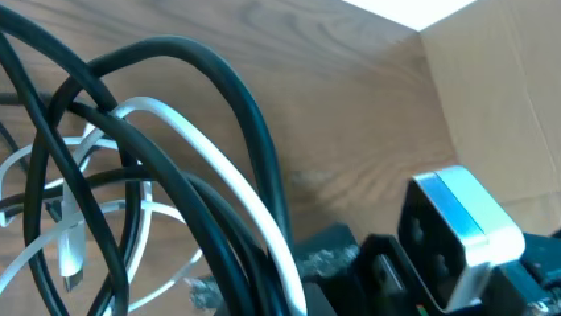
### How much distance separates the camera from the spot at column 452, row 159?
89.4 cm

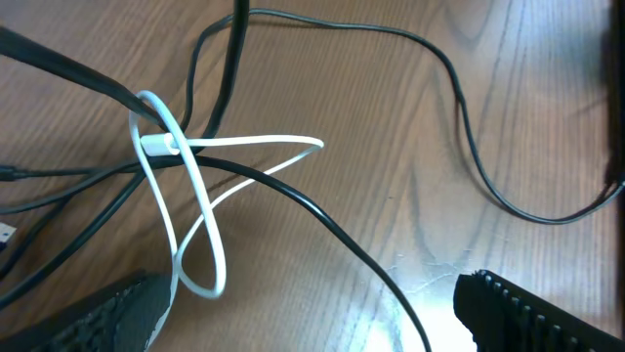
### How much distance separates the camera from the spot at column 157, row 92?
26.9 cm

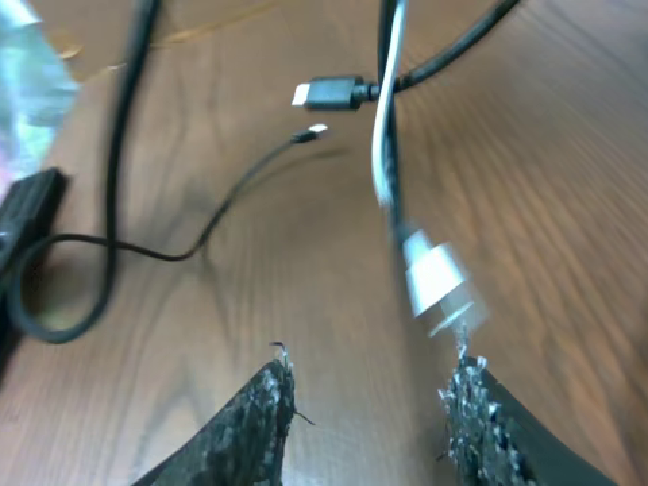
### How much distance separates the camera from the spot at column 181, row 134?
54.9 cm

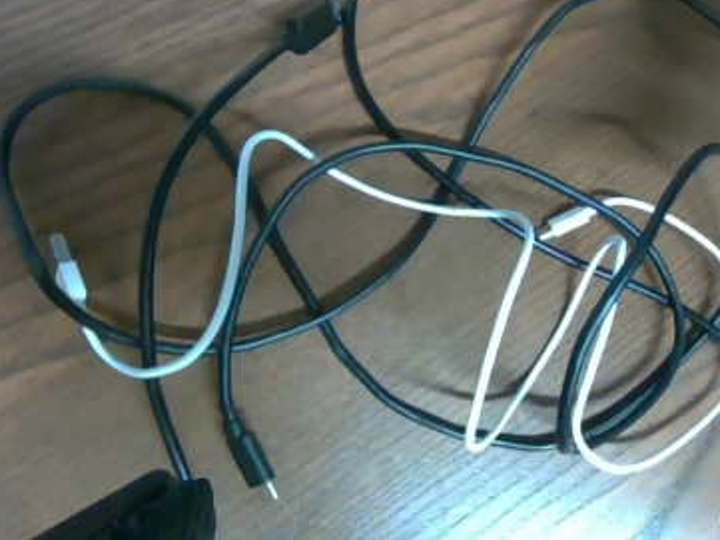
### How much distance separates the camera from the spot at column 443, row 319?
27.5 cm

